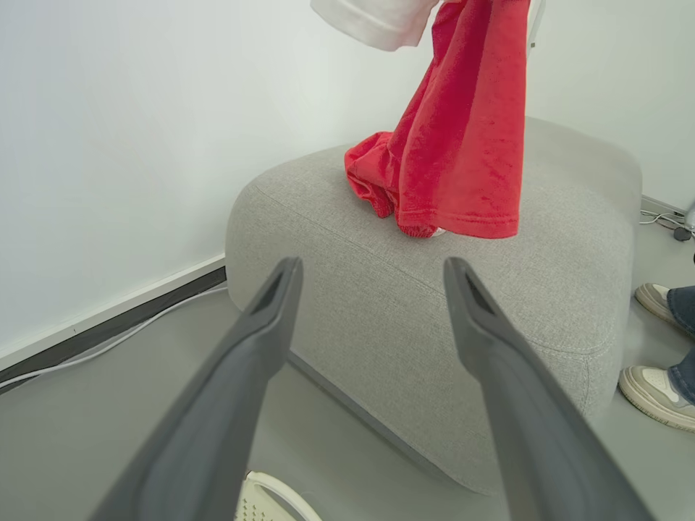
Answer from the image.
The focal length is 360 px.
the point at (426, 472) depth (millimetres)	479
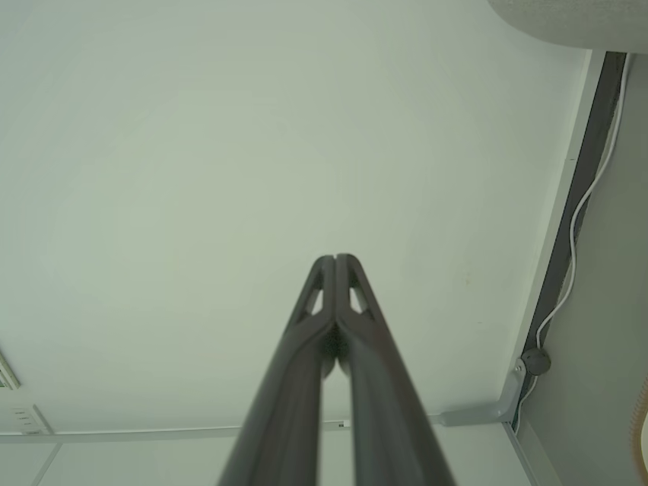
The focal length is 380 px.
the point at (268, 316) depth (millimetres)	746
